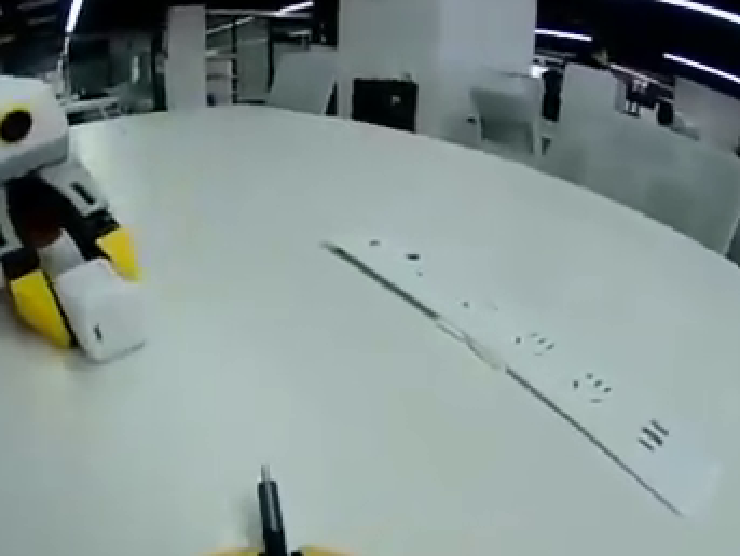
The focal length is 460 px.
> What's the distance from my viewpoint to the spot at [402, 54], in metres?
2.711 metres.
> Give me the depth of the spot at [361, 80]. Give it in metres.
2.802 metres.
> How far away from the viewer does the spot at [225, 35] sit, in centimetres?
544.8 centimetres.
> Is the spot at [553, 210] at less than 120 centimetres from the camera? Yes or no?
Yes.
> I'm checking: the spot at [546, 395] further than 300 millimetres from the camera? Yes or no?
No.
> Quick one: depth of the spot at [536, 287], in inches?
13.0 inches.
